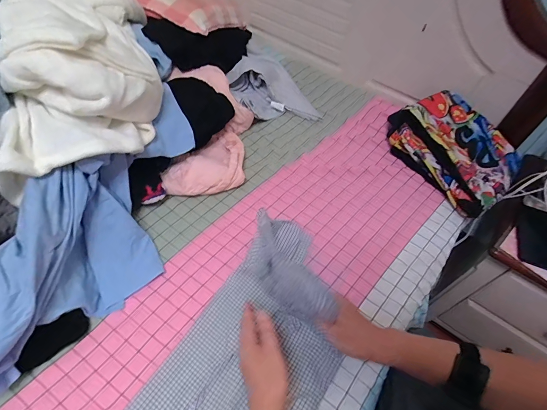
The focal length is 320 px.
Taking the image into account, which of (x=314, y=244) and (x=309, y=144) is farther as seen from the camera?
(x=309, y=144)

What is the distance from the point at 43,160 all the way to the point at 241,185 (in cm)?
39.3

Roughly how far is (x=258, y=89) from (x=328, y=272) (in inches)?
23.07

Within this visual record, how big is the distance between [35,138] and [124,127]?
0.471 ft

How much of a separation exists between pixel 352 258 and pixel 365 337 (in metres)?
0.247

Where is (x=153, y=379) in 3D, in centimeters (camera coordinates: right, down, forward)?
(-19.8, 28.9, 52.4)

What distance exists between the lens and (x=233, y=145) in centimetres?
82.1

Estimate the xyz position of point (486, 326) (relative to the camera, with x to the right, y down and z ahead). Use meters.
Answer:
(0.598, 0.340, 0.889)

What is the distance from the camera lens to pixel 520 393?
0.353 metres

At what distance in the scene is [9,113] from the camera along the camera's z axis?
508mm

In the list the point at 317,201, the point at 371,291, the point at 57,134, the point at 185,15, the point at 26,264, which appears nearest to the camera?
the point at 26,264

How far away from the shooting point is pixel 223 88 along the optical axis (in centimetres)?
80.8

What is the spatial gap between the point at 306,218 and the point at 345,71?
2.139ft

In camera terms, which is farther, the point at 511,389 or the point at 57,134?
the point at 57,134

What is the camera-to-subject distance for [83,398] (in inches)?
19.98

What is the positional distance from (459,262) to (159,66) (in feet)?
3.714

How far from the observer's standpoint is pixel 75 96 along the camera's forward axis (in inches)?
20.30

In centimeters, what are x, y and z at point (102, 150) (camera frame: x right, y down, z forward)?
(-29.0, -9.3, 53.9)

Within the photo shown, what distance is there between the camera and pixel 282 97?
3.125ft

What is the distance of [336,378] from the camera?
0.531 m

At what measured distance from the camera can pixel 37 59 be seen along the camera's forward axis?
48.0 cm

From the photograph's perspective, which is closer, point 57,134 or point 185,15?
point 57,134

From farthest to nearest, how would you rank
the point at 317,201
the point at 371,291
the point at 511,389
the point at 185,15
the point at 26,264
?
the point at 185,15, the point at 317,201, the point at 371,291, the point at 26,264, the point at 511,389
